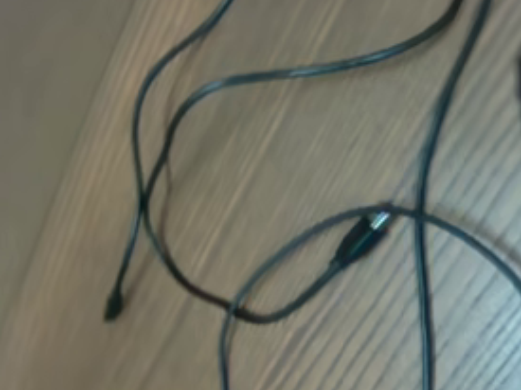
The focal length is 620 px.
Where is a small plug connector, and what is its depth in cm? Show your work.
Pixel: (370, 230)
Opposite edges: (337, 266), (385, 212)
Size in pixels = √((385 − 337)² + (266 − 212)²) = 72 px
Actual size ≈ 4.1 cm
Depth = focal length × actual size ÷ size in pixels = 620 × 4.1 ÷ 72 = 35.3 cm
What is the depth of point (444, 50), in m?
0.320
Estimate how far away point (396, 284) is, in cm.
33.6
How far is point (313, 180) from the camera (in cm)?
36.4
